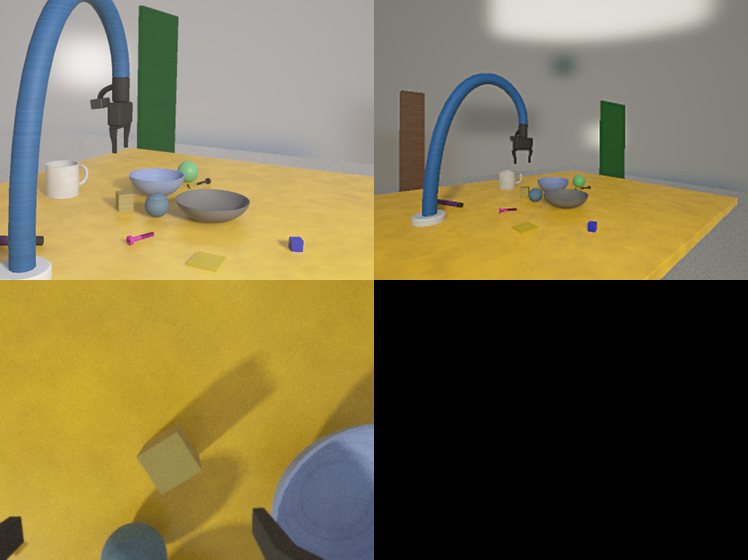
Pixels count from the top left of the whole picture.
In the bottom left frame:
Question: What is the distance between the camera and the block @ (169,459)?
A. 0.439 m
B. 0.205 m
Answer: B

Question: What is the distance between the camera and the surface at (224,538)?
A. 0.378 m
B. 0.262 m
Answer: B

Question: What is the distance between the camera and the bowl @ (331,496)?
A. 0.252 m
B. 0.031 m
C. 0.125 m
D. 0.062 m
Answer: A

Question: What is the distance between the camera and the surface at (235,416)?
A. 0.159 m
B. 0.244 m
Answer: B

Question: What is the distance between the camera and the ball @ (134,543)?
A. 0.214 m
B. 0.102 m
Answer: A

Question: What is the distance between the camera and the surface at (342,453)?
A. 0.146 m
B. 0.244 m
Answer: B

